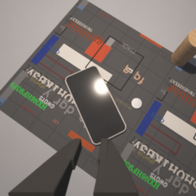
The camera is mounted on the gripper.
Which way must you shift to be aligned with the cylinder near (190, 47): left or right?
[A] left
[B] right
[B]
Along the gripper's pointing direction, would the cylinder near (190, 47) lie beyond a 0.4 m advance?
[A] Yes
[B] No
[B]
